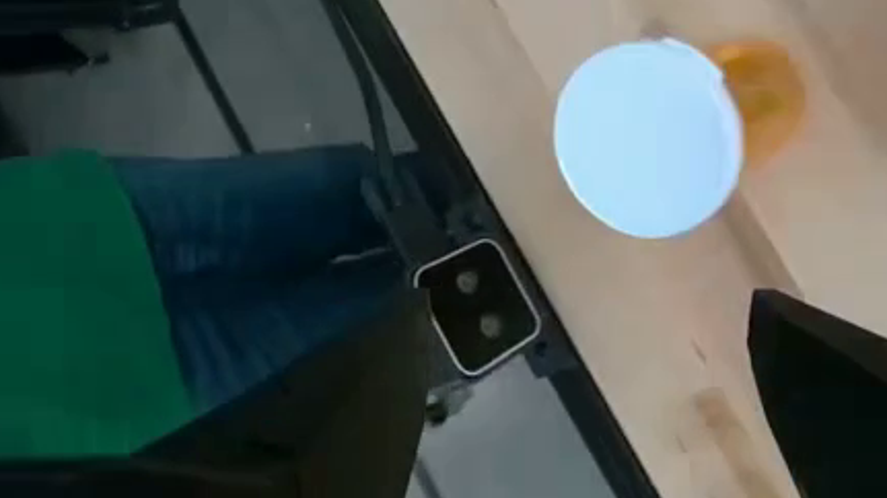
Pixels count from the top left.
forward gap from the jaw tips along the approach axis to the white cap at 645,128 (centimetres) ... 5.0
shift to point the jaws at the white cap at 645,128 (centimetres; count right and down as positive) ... [1.4, -1.8]
